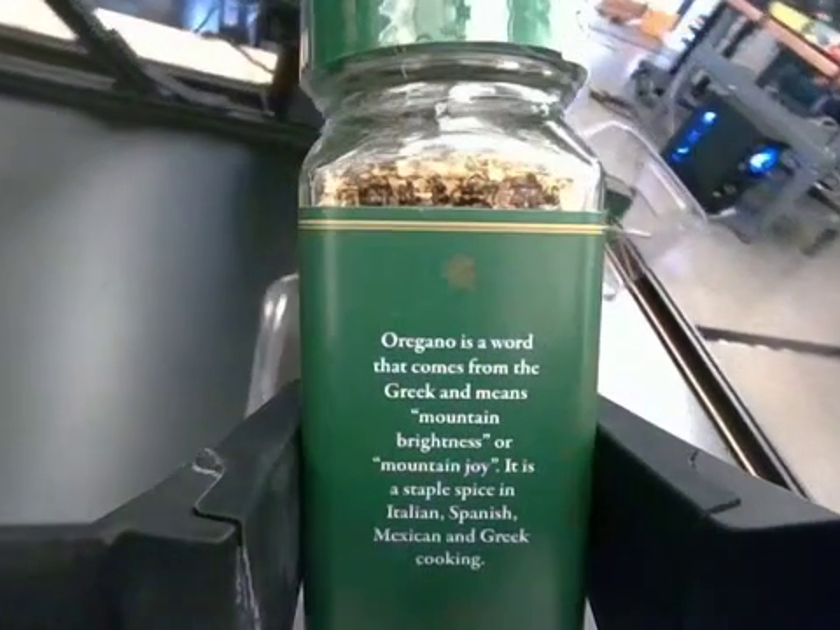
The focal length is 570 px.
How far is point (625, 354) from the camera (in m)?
0.528
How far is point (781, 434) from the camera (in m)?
1.995
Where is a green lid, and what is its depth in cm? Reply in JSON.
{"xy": [350, 27], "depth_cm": 7.7}
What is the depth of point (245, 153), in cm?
52.7
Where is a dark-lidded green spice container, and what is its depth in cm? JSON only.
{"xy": [452, 221], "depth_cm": 7.3}
